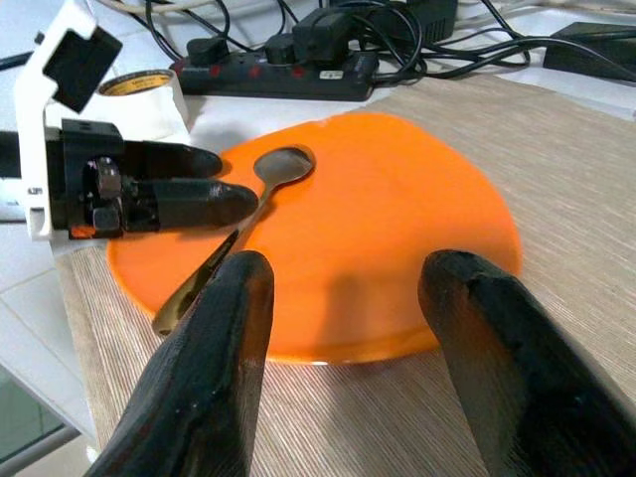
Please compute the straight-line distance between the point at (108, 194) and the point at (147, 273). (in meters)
approx. 0.054 metres
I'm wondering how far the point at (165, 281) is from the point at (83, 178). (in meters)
approx. 0.066 metres
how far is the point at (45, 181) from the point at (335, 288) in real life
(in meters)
approx. 0.144 metres
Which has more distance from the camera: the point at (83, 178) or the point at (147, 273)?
the point at (147, 273)
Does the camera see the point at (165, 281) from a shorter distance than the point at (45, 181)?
no
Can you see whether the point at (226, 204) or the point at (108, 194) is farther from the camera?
the point at (226, 204)
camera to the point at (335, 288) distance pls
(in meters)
approx. 0.199 metres
